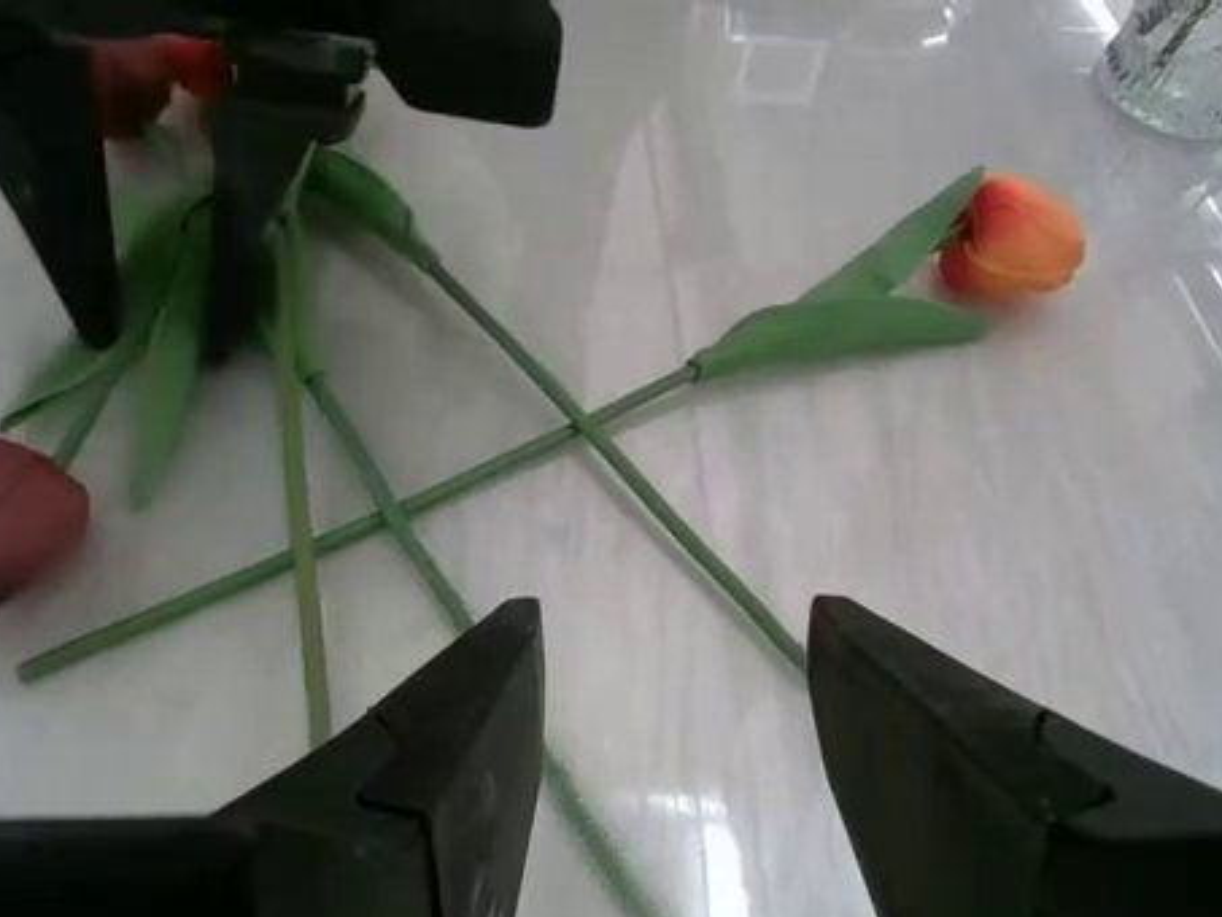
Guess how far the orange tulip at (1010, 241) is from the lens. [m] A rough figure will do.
0.27 m
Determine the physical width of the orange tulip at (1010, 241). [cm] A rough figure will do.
4 cm
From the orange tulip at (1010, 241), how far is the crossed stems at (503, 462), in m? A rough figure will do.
0.17 m
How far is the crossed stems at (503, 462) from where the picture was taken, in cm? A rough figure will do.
24 cm
